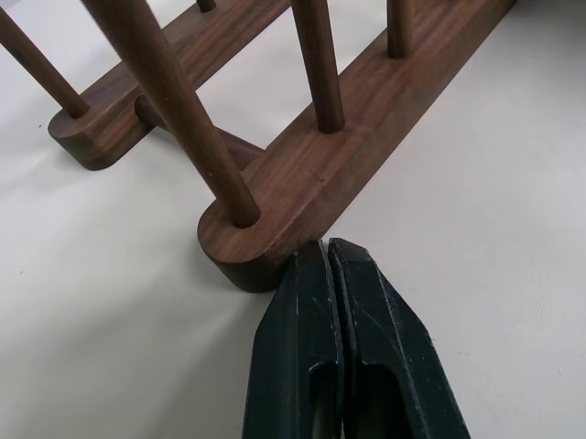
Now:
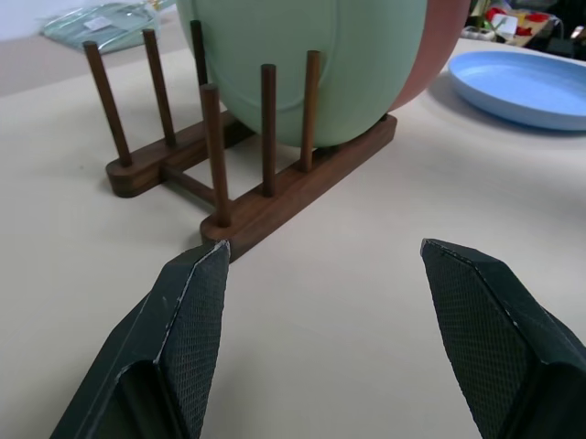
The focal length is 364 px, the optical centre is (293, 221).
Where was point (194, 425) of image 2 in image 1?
on the gripper
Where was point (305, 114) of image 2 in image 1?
out of view
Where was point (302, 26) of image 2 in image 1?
out of view
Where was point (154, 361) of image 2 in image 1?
on the gripper
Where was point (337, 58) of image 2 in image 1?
out of view
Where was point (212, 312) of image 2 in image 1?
on the gripper
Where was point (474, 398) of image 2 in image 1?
on the gripper
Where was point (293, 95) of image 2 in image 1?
out of view
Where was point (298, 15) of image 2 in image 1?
out of view
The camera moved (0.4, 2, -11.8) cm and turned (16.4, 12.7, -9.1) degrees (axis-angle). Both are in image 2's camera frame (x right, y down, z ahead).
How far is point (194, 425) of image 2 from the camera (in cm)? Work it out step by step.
Same point in image 1: it moves with the camera, so can't triangulate
Estimated depth: about 7.0 cm
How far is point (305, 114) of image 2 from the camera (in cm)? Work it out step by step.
Same point in image 1: out of view, so can't triangulate
Estimated depth: about 21.7 cm
